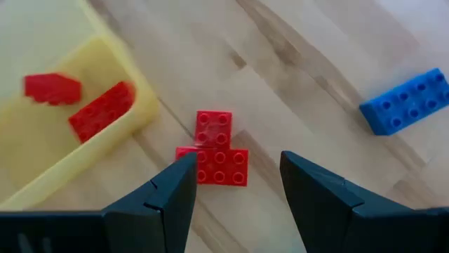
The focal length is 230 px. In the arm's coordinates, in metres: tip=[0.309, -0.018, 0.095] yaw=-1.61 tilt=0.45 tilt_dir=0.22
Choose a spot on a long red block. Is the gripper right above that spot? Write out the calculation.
Long red block: pixel (222, 164)
Where the gripper would land: (248, 155)
Offset right in the image: about -0.023 m
Offset up in the image: about -0.008 m
Image right, in the arm's axes = (cos(yaw), sin(yaw)) = (cos(-1.61), sin(-1.61)) = (-0.039, -0.999)
Image up, in the arm's axes = (-sin(yaw), cos(yaw)) = (0.999, -0.039)
Move = offset right * image right + offset up * image up = -0.023 * (-0.039, -0.999) + (-0.008) * (0.999, -0.039) = (-0.007, 0.023) m
Target = tip + move = (0.309, -0.018) + (-0.007, 0.023) = (0.302, 0.005) m
Distance to move = sqrt((-0.007)^2 + 0.023^2) = 0.024 m
Lined up (within 0.02 m)? 0.024 >= 0.02, so no
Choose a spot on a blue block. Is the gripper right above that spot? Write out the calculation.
Blue block: pixel (418, 98)
Where the gripper would land: (248, 155)
Offset right in the image: about 0.140 m
Offset up in the image: about 0.048 m
Image right, in the arm's axes = (cos(yaw), sin(yaw)) = (cos(-1.61), sin(-1.61)) = (-0.039, -0.999)
Image up, in the arm's axes = (-sin(yaw), cos(yaw)) = (0.999, -0.039)
Move = offset right * image right + offset up * image up = 0.140 * (-0.039, -0.999) + 0.048 * (0.999, -0.039) = (0.042, -0.142) m
Target = tip + move = (0.309, -0.018) + (0.042, -0.142) = (0.351, -0.160) m
Distance to move = sqrt(0.042^2 + (-0.142)^2) = 0.148 m
Lined up (within 0.02 m)? 0.148 >= 0.02, so no
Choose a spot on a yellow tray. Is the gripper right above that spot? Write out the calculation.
Yellow tray: pixel (44, 154)
Where the gripper would land: (248, 155)
Offset right in the image: about -0.201 m
Offset up in the image: about -0.003 m
Image right, in the arm's axes = (cos(yaw), sin(yaw)) = (cos(-1.61), sin(-1.61)) = (-0.039, -0.999)
Image up, in the arm's axes = (-sin(yaw), cos(yaw)) = (0.999, -0.039)
Move = offset right * image right + offset up * image up = -0.201 * (-0.039, -0.999) + (-0.003) * (0.999, -0.039) = (0.005, 0.201) m
Target = tip + move = (0.309, -0.018) + (0.005, 0.201) = (0.314, 0.183) m
Distance to move = sqrt(0.005^2 + 0.201^2) = 0.201 m
Lined up (within 0.02 m)? 0.201 >= 0.02, so no
